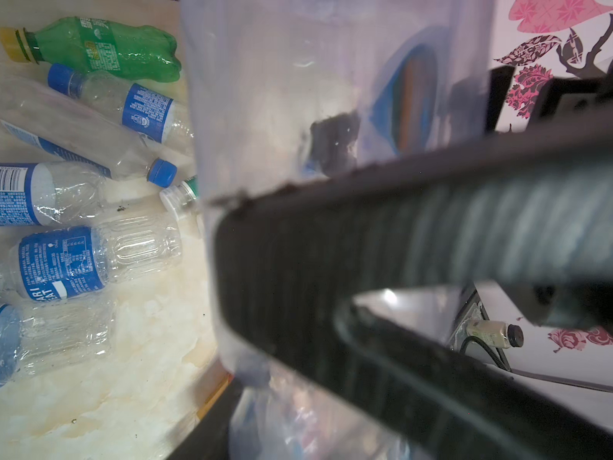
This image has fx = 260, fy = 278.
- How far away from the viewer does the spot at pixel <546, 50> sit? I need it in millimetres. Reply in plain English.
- I'd say 406 millimetres.
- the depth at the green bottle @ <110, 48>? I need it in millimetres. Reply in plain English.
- 315 millimetres.
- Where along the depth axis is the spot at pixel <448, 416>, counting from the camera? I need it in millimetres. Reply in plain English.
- Depth: 29 millimetres.
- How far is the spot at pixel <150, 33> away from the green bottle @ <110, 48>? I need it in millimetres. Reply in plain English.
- Looks like 53 millimetres.
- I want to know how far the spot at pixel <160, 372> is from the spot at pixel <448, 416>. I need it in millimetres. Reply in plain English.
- Close to 372 millimetres.
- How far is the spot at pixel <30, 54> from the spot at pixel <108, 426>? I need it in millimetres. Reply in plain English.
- The distance is about 377 millimetres.
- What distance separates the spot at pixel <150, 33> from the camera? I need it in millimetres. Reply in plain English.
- 340 millimetres, roughly.
